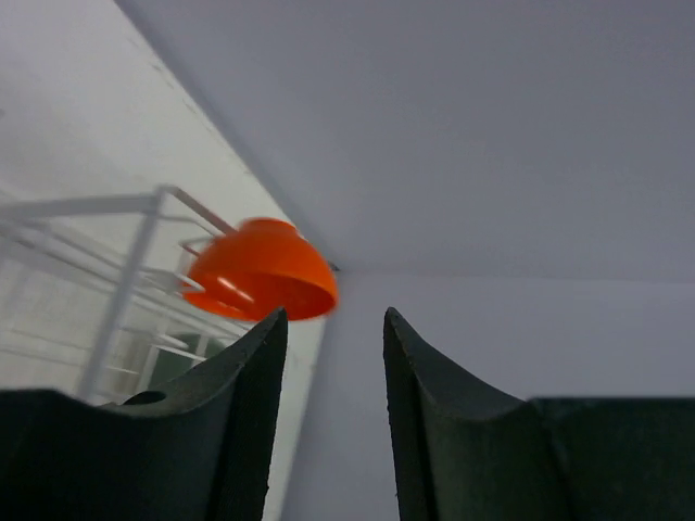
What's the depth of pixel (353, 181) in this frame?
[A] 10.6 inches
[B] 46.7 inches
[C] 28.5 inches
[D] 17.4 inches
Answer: C
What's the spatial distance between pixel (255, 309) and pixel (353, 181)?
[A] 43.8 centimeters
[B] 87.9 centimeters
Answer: A
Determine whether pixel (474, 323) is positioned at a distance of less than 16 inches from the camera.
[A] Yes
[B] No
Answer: B
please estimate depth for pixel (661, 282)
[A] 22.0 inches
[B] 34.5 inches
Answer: B
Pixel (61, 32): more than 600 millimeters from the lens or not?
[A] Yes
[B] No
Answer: B
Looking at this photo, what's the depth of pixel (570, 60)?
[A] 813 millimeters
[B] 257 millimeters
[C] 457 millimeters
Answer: C
